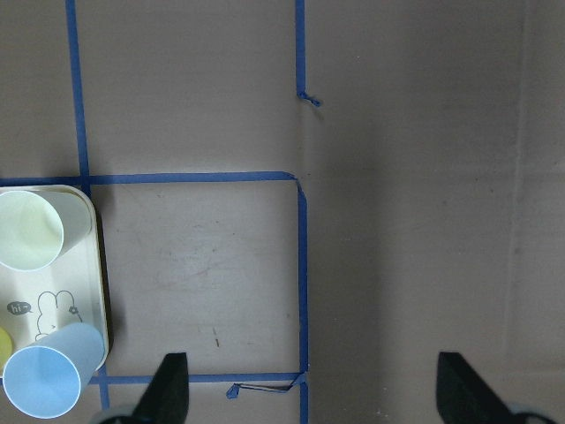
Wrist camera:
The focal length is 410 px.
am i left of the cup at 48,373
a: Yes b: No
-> b
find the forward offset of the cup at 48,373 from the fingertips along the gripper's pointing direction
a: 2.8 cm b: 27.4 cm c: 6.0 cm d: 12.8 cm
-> b
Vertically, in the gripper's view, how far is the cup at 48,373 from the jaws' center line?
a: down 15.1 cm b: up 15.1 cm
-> a
